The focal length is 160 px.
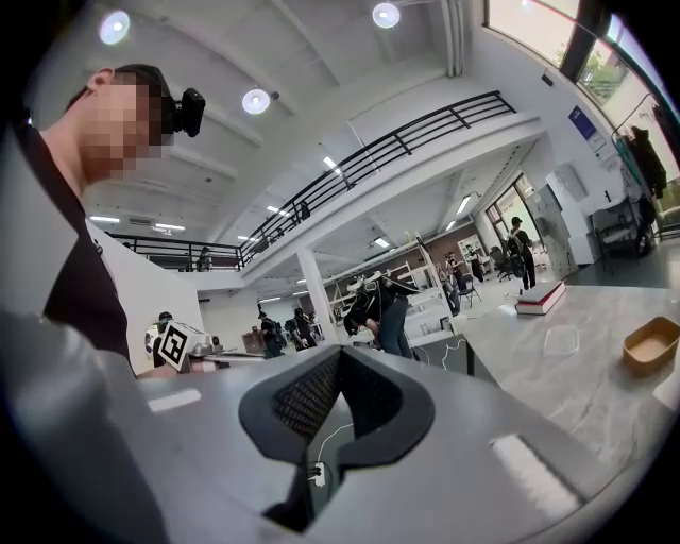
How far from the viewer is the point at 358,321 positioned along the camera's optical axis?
5.957 feet

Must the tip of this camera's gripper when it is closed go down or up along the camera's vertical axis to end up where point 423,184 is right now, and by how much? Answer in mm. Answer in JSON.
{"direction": "up", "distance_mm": 1374}

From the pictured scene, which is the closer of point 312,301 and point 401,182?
point 401,182

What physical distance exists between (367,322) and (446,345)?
1.234 meters

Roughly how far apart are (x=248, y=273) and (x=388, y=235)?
13.918 ft

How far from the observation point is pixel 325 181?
3.522 meters

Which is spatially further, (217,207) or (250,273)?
(217,207)

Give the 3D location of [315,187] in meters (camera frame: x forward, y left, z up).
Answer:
(3.711, 0.731, 1.946)

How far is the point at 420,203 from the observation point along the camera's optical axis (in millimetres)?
3577

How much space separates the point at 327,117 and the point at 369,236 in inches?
138.16

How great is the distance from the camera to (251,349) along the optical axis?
473.2 centimetres

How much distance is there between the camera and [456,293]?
8.495 ft

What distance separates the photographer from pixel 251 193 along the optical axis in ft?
15.001

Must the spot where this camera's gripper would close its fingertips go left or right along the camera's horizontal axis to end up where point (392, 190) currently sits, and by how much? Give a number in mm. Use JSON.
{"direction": "right", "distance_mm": 785}

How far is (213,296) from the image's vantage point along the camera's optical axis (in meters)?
4.403

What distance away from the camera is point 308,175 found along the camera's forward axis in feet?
17.997

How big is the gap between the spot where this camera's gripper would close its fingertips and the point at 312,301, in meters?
3.078

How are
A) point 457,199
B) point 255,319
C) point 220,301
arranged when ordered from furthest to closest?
1. point 255,319
2. point 220,301
3. point 457,199

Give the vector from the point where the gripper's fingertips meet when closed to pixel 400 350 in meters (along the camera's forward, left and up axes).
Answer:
(1.537, -0.637, -0.904)

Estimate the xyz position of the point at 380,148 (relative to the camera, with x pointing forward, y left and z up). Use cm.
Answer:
(265.5, -70.2, 227.7)

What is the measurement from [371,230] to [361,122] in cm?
269.7

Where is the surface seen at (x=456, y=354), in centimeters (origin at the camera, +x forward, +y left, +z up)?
(155.1, -134.2, -106.4)

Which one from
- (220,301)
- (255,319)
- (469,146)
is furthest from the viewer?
(255,319)

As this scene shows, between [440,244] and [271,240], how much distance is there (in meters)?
5.932

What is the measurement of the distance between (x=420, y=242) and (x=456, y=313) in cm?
156.3

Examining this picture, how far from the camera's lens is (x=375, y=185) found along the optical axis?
243.8cm

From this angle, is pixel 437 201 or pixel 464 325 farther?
pixel 437 201
